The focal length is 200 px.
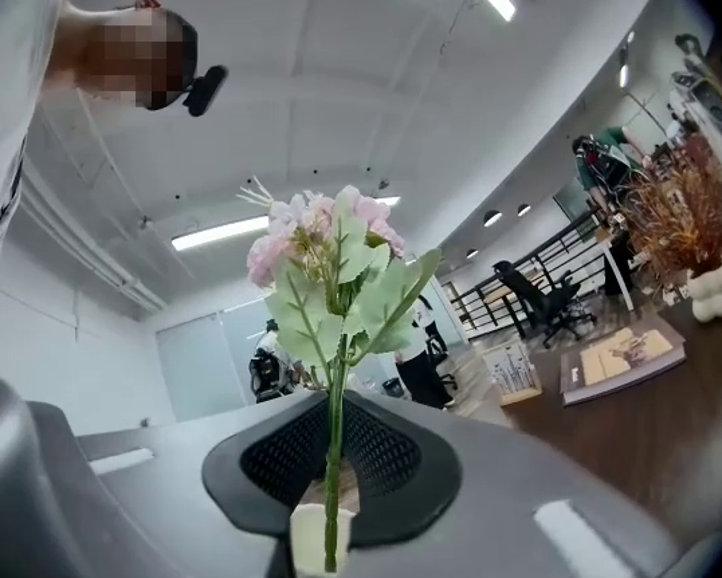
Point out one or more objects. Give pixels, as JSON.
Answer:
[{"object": "blossoms", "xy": [325, 243]}, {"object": "vase", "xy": [321, 538]}]

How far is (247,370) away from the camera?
2.483m

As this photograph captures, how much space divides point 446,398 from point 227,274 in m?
3.564

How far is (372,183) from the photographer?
3575mm

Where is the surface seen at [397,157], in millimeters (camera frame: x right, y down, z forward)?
(714, -2381, 3331)

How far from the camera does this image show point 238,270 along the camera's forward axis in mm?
3033

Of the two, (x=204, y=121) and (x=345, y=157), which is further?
(x=345, y=157)

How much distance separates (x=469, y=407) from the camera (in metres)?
1.703

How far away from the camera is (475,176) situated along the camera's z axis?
2.938m

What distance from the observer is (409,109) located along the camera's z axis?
8.213 ft

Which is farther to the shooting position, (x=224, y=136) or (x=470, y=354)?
(x=470, y=354)

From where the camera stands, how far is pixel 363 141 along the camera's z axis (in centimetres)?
279.3

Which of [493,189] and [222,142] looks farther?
[493,189]

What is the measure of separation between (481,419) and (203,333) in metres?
3.334

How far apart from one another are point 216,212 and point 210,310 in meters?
1.487

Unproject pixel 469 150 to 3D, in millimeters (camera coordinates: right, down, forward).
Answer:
(1835, -2262, 2834)

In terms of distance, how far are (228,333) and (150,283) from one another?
1.683 m

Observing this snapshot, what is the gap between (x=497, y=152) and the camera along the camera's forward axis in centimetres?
249.2
